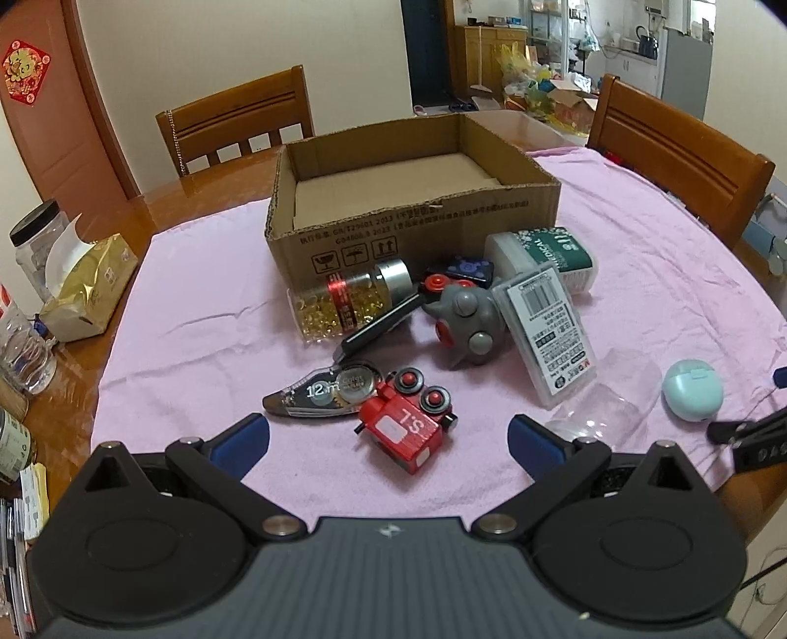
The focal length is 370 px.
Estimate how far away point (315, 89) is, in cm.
170.0
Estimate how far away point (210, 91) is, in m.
1.520
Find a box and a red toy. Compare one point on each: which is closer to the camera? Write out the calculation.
Box: pixel (343, 205), depth ≈ 39.7 cm
Red toy: pixel (406, 420), depth ≈ 20.5 cm
Compare the depths: 20.5 < 39.7
Closer to the camera: red toy
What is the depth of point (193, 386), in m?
0.268
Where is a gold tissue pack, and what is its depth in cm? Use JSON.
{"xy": [80, 311], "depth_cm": 29.7}
